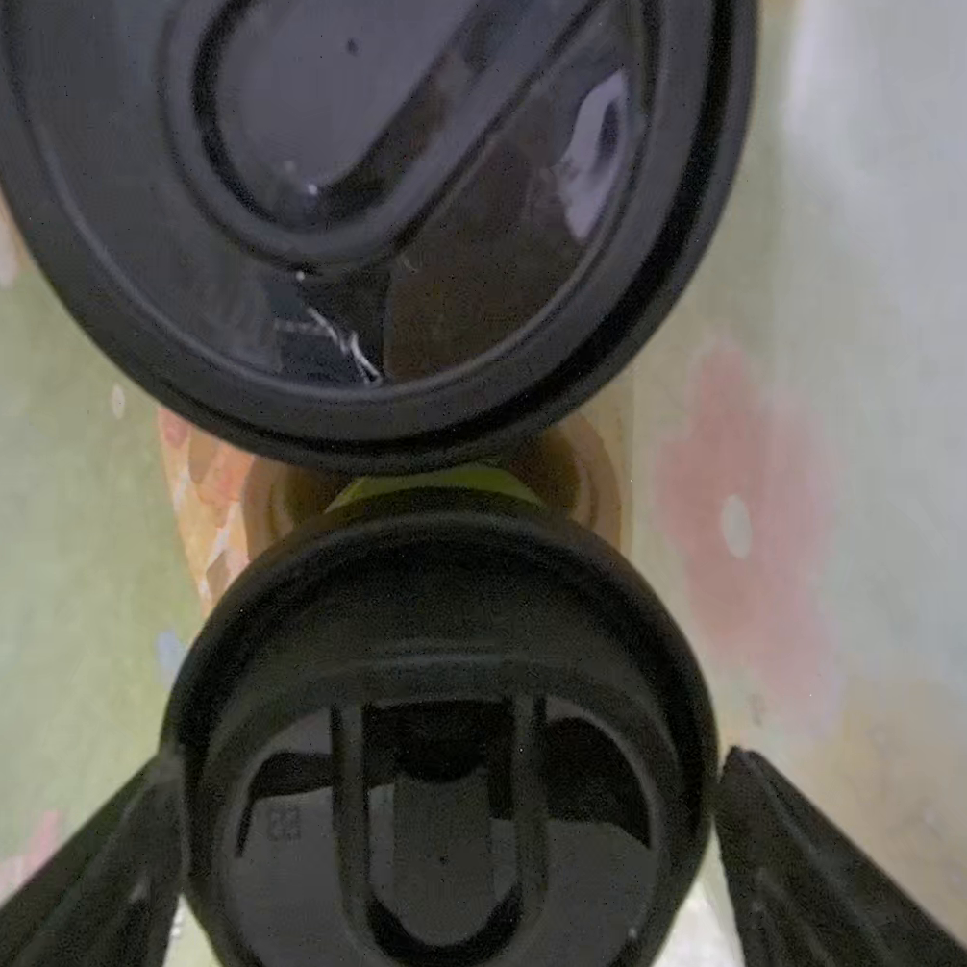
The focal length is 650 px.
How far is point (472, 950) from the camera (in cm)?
8.9
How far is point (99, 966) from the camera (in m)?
0.067
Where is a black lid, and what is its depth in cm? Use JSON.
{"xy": [440, 720], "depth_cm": 8.3}
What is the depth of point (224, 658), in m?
0.093
